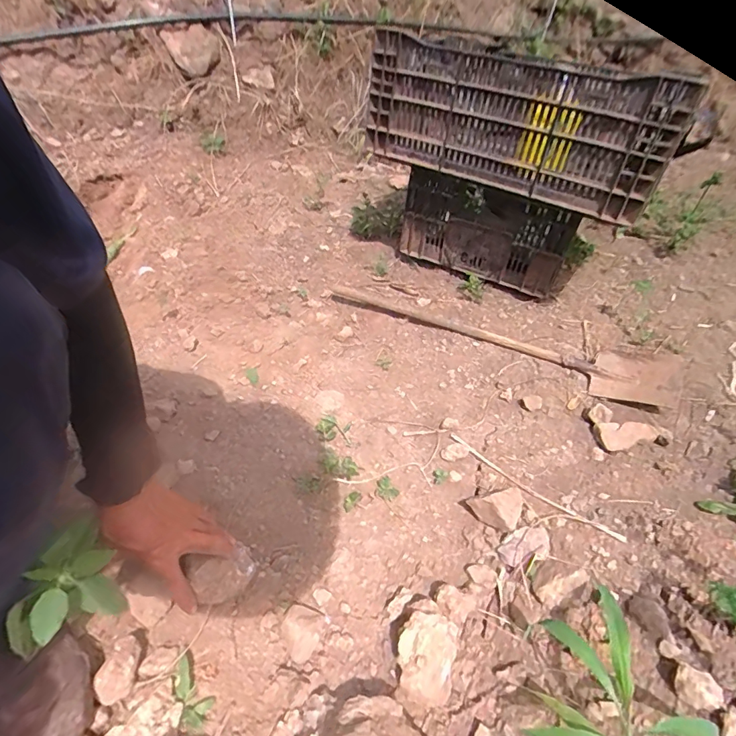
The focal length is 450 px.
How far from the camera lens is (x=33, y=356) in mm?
242

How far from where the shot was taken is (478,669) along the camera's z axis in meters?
0.51

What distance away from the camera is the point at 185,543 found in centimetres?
50.6

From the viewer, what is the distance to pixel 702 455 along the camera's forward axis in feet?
2.58

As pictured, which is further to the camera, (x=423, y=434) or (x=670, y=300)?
(x=670, y=300)

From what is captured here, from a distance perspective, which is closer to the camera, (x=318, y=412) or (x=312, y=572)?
(x=312, y=572)

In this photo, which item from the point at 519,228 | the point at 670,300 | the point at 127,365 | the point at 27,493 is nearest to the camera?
the point at 27,493

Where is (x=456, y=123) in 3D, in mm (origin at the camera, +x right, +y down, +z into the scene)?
(182, -500, 916)

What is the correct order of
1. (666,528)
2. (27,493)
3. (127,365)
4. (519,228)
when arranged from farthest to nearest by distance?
1. (519,228)
2. (666,528)
3. (127,365)
4. (27,493)

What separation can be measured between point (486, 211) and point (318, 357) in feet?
1.91

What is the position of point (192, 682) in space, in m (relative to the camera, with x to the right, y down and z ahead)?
(-0.186, 0.334, 0.475)

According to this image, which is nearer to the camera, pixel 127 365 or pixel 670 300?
pixel 127 365

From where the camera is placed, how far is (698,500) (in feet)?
2.29

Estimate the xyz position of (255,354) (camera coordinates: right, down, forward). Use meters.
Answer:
(-0.228, -0.027, 0.907)

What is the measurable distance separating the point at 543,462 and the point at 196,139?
171.7 centimetres

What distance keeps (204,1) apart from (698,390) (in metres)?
2.21

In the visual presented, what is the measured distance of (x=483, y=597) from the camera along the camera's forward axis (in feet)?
1.85

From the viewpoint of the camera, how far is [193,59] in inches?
67.46

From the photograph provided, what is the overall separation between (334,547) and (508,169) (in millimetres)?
798

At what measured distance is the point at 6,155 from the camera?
240 millimetres

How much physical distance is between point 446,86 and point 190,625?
1.03 meters

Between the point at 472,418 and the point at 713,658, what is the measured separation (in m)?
0.45

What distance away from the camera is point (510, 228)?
1076 millimetres
